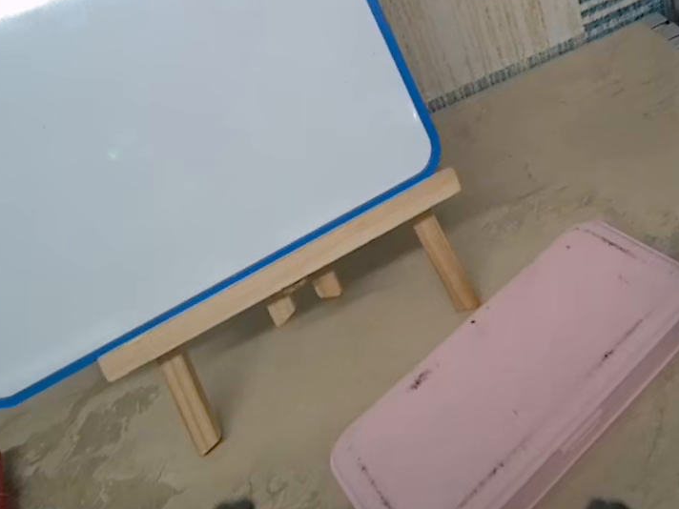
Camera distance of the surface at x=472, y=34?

59.0 centimeters

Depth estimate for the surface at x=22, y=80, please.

36.3 centimeters

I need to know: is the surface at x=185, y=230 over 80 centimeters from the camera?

No

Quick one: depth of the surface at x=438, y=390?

34.5 centimeters

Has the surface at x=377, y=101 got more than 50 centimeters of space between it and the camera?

No

